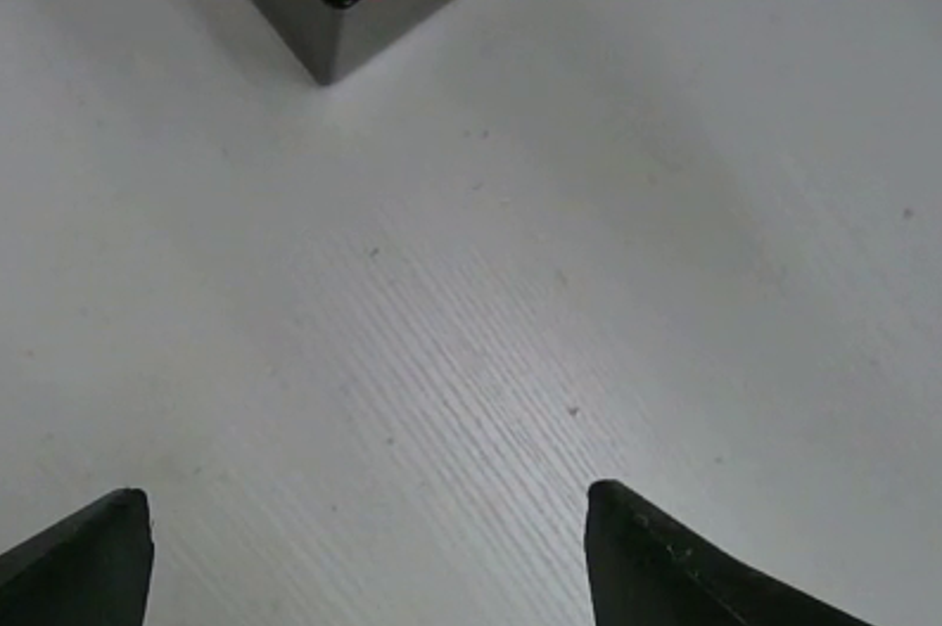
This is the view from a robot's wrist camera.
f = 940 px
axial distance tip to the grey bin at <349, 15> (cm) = 17
